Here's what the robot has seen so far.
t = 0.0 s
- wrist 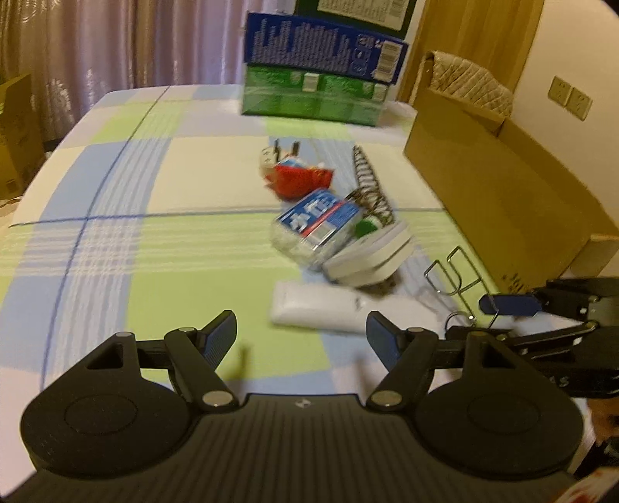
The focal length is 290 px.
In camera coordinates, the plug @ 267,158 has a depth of 34 cm.
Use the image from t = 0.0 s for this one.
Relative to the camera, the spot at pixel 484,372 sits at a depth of 6 cm.
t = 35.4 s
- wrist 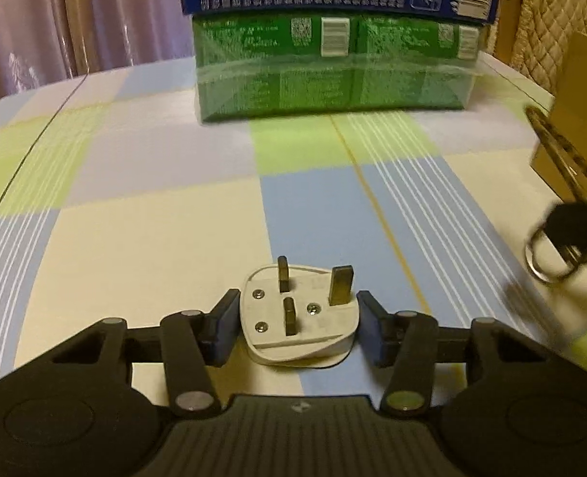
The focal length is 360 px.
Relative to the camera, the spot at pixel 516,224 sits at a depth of 21 cm.
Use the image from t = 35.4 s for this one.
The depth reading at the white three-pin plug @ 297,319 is 14 cm.
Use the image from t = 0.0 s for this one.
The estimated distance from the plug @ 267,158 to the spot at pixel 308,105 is 20 cm.
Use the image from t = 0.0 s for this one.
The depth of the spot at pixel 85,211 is 25 cm.
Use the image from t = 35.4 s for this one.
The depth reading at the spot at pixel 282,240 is 20 cm.
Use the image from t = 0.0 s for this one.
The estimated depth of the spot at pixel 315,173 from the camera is 30 cm.
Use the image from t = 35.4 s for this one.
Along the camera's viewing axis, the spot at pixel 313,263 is 19 cm out.
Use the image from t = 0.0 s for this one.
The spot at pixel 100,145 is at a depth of 34 cm.
